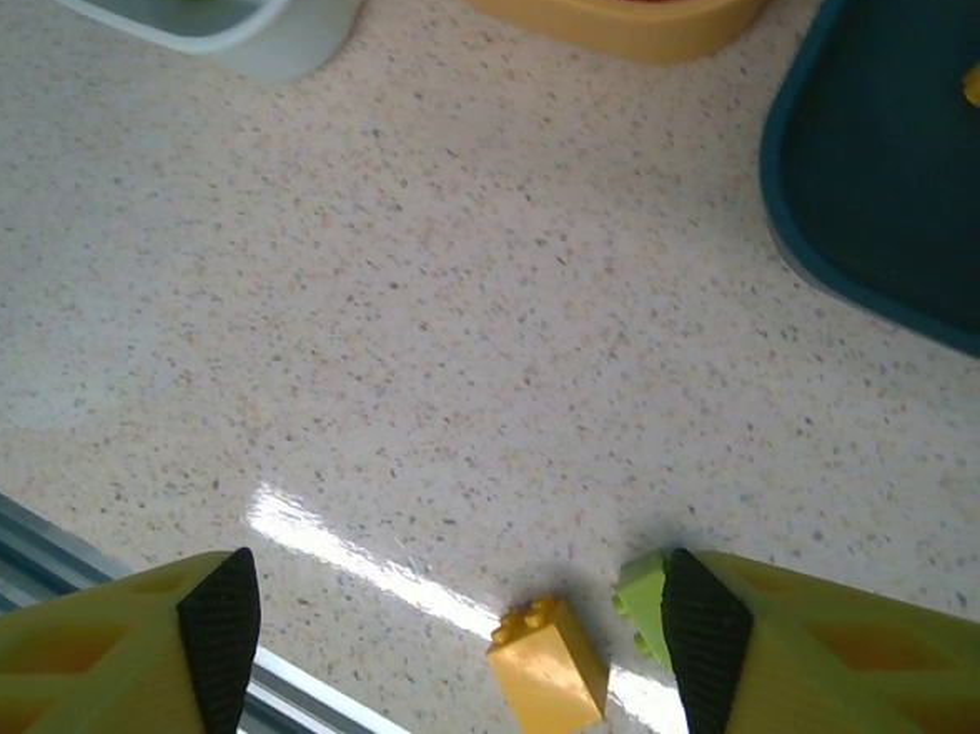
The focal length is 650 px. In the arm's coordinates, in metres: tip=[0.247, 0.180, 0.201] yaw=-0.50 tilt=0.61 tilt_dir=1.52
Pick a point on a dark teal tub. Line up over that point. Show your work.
Dark teal tub: at (881, 152)
Where the gripper would land: (587, 457)
Gap right in the image ≈ 0.114 m
Gap up in the image ≈ 0.117 m
Image right, in the arm's axes = (cos(yaw), sin(yaw)) = (cos(-0.50), sin(-0.50)) = (0.878, -0.479)
Image up, in the arm's axes = (-sin(yaw), cos(yaw)) = (0.479, 0.878)
Move = gap right × image right + gap up × image up = 0.114 × (0.878, -0.479) + 0.117 × (0.479, 0.878) = (0.156, 0.048) m
Target = tip + move = (0.247, 0.180) + (0.156, 0.048) = (0.403, 0.228) m
Distance to move = √(0.156² + 0.048²) = 0.163 m
Lined up before moving (within 0.02 m)? 0.163 ≥ 0.02, so no
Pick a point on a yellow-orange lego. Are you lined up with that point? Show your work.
Yellow-orange lego: at (548, 668)
Where the gripper would land: (587, 457)
Gap right in the image ≈ -0.014 m
Gap up in the image ≈ -0.077 m
Image right, in the arm's axes = (cos(yaw), sin(yaw)) = (cos(-0.50), sin(-0.50)) = (0.878, -0.479)
Image up, in the arm's axes = (-sin(yaw), cos(yaw)) = (0.479, 0.878)
Move = gap right × image right + gap up × image up = -0.014 × (0.878, -0.479) + (-0.077) × (0.479, 0.878) = (-0.049, -0.061) m
Target = tip + move = (0.247, 0.180) + (-0.049, -0.061) = (0.198, 0.119) m
Distance to move = √((-0.049)² + (-0.061)²) = 0.078 m
Lined up (within 0.02 m)? 0.078 ≥ 0.02, so no
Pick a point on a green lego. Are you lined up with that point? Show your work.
Green lego: at (643, 593)
Where the gripper would land: (587, 457)
Gap right in the image ≈ 0.022 m
Gap up in the image ≈ -0.046 m
Image right, in the arm's axes = (cos(yaw), sin(yaw)) = (cos(-0.50), sin(-0.50)) = (0.878, -0.479)
Image up, in the arm's axes = (-sin(yaw), cos(yaw)) = (0.479, 0.878)
Move = gap right × image right + gap up × image up = 0.022 × (0.878, -0.479) + (-0.046) × (0.479, 0.878) = (-0.003, -0.051) m
Target = tip + move = (0.247, 0.180) + (-0.003, -0.051) = (0.244, 0.129) m
Distance to move = √((-0.003)² + (-0.051)²) = 0.051 m
Lined up (within 0.02 m)? 0.051 ≥ 0.02, so no
